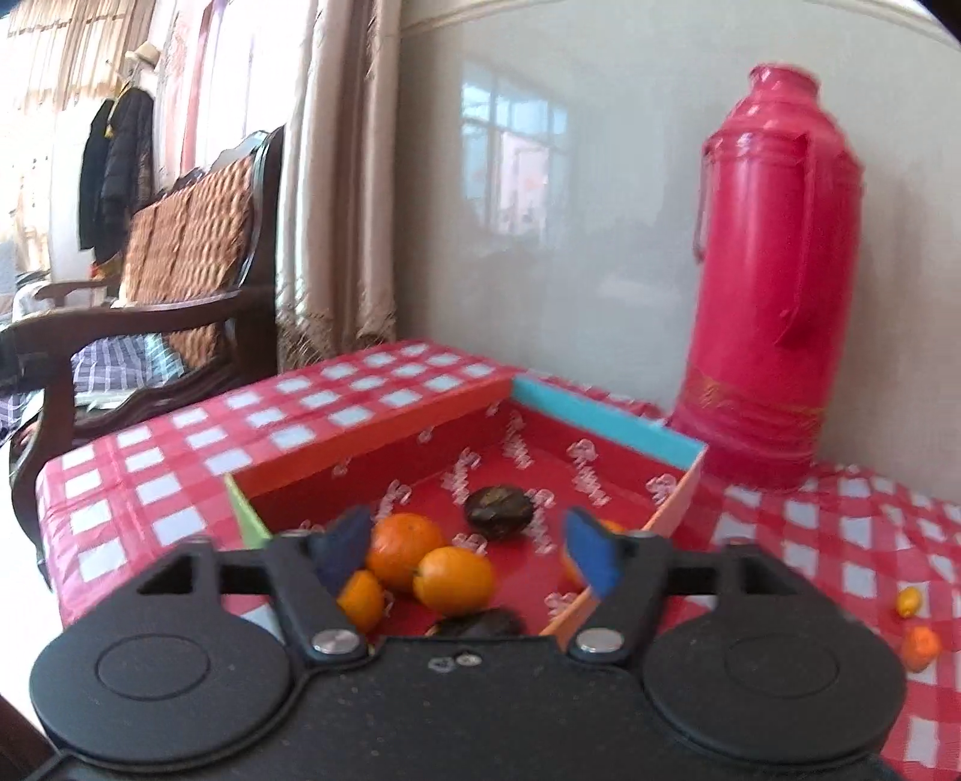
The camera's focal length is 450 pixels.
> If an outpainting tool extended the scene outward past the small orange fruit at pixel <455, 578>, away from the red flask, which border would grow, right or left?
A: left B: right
A
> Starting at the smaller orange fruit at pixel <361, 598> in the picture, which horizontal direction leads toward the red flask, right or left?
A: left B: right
B
